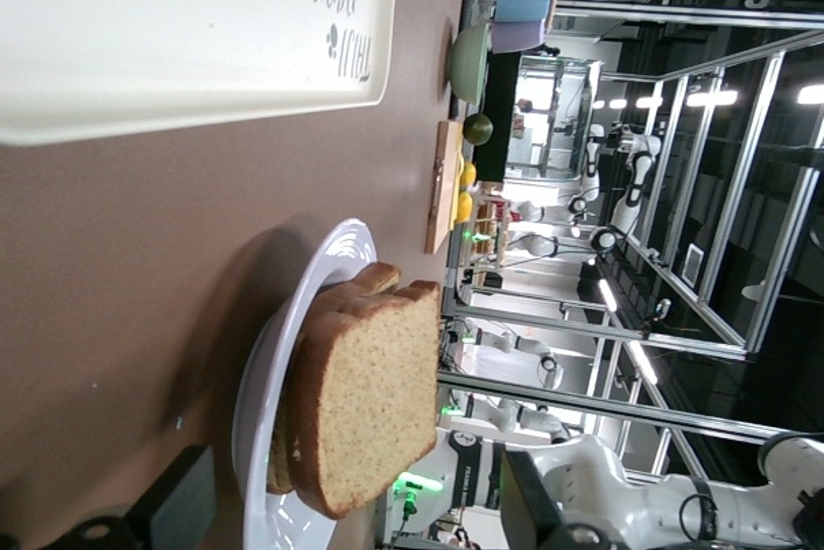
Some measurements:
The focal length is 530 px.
Input: How far is it from the fingertips to the plate near (285, 537) in inches?
Output: approx. 6.1 inches
